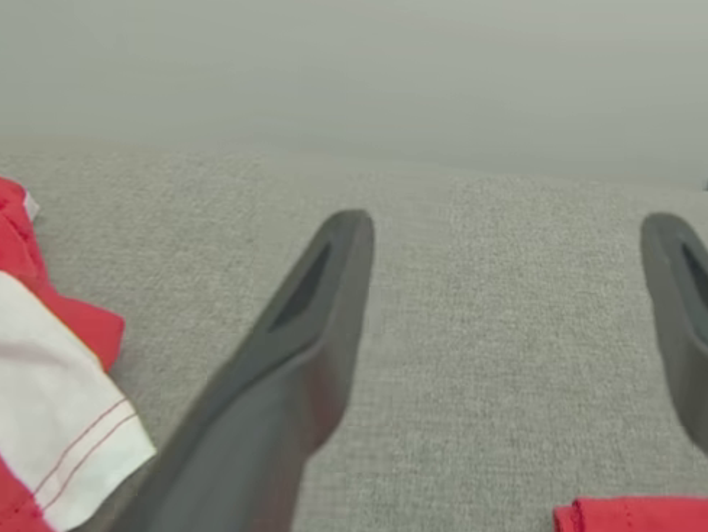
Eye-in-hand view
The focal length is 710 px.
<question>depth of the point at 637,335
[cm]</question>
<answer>26.8</answer>
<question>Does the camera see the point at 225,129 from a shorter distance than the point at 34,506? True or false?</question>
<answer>false</answer>
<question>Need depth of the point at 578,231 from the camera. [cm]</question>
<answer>33.9</answer>
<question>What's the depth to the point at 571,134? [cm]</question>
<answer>65.5</answer>
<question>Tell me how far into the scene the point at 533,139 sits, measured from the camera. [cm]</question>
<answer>66.7</answer>
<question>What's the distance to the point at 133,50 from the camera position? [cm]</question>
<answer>69.6</answer>
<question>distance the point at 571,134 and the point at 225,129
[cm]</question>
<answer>33.7</answer>
